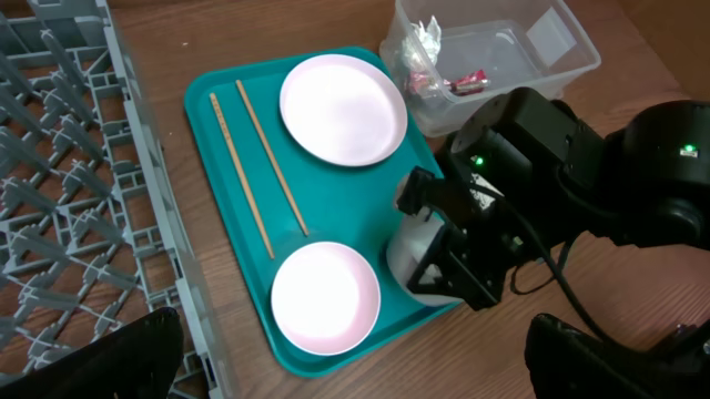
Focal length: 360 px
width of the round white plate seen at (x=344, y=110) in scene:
18.5 cm
